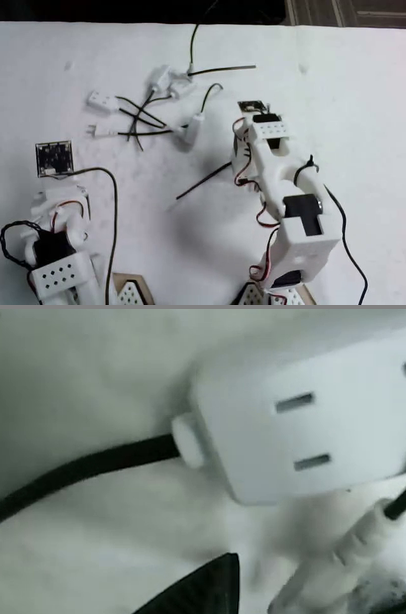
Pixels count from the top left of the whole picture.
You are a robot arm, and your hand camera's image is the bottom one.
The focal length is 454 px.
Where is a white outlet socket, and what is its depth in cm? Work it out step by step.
Pixel: (341, 402)
Opposite edges: (308, 316), (357, 483)
Apparent size = sqrt((357 - 308)**2 + (483 - 316)**2) = 174 px
Actual size ~ 3.2 cm
Depth = focal length * actual size / apparent size = 454 * 3.2 / 174 = 8.3 cm
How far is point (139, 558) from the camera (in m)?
0.124
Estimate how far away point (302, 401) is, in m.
0.079
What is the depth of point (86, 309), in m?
0.089
